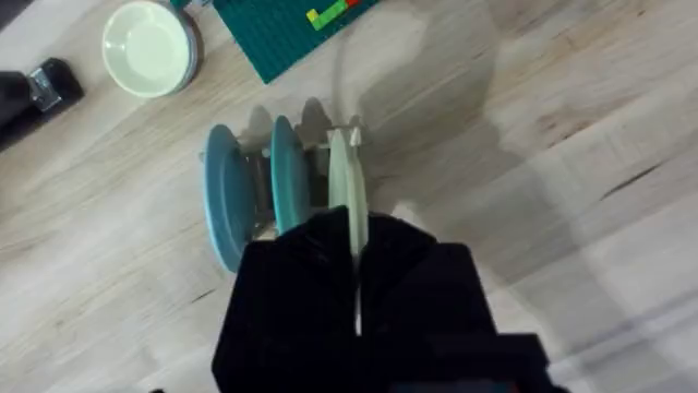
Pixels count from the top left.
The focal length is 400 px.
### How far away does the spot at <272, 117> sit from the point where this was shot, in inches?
14.2 in

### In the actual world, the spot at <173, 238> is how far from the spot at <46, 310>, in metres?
0.183 m

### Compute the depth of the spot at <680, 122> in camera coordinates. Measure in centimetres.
31.7 cm

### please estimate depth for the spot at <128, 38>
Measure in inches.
13.8 in

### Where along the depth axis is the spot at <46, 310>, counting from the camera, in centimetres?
43.6 cm

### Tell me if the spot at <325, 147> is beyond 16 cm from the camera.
yep

